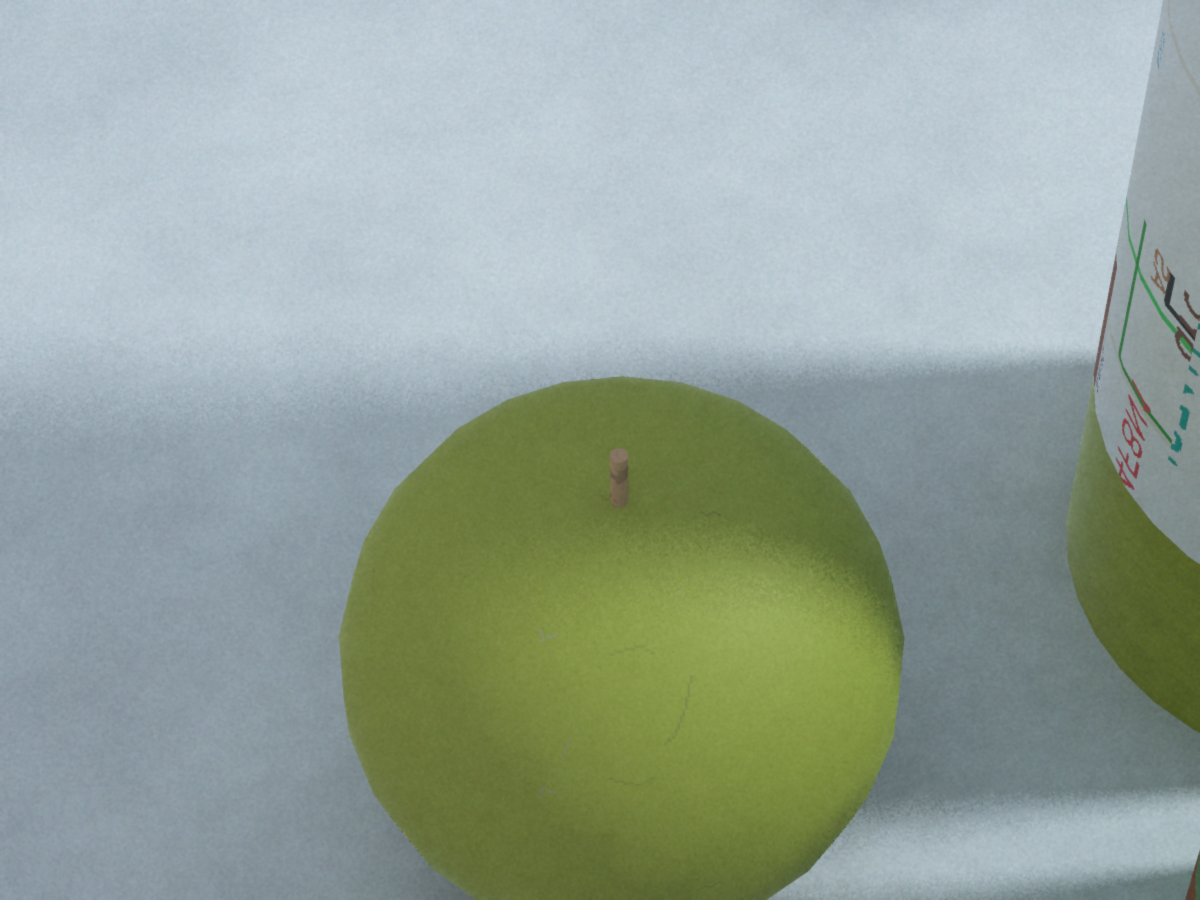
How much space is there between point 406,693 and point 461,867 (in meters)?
0.028

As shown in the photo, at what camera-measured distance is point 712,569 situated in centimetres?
40.5

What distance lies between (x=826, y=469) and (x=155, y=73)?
19.7 cm

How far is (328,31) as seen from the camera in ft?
1.889

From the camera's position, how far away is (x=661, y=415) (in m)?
0.422

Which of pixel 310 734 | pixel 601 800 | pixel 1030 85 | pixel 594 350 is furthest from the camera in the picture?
pixel 1030 85

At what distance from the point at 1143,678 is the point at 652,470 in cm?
10.9

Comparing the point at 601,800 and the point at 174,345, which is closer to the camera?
the point at 601,800

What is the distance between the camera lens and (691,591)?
15.85 inches

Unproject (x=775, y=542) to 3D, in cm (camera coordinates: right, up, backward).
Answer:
(2.4, -1.3, -41.0)

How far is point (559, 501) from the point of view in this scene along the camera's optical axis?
41.0 cm

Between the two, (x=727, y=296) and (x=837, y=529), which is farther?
(x=727, y=296)

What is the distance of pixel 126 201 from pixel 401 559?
15.7 centimetres

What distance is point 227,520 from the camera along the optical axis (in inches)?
19.82

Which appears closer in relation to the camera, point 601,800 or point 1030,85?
point 601,800

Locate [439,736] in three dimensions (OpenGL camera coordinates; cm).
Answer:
(-2.2, -3.9, -40.8)

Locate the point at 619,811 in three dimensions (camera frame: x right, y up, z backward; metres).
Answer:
(0.003, -0.049, -0.402)

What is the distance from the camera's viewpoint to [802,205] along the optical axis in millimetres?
546

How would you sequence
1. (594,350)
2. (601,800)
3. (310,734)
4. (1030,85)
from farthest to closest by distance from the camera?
1. (1030,85)
2. (594,350)
3. (310,734)
4. (601,800)

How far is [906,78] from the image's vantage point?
0.566 meters

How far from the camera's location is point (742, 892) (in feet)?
1.376

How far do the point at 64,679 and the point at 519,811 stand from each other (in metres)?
0.110
